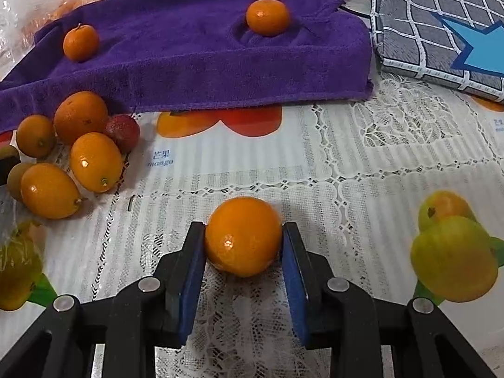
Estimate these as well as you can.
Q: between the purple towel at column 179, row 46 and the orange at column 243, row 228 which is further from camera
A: The purple towel.
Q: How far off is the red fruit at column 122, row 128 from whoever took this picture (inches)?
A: 6.5 inches.
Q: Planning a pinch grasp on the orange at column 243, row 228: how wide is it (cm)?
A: 2.9 centimeters.
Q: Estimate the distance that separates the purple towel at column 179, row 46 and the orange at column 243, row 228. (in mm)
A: 204 millimeters.
